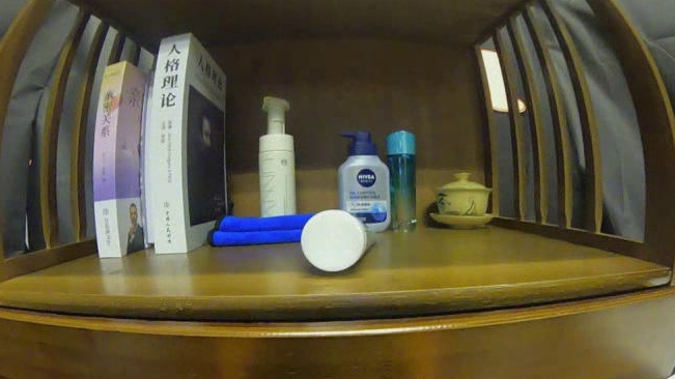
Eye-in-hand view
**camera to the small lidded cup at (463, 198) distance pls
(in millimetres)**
Roughly 415mm from the viewpoint.

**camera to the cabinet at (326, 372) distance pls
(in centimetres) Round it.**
Its depth is about 12cm.

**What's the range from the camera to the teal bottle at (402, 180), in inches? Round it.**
That's 16in.

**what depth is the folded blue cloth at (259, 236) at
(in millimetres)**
It's 321mm away.

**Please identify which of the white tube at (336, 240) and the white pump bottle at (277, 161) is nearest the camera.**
The white tube, I think.

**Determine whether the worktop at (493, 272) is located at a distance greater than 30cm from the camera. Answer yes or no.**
No

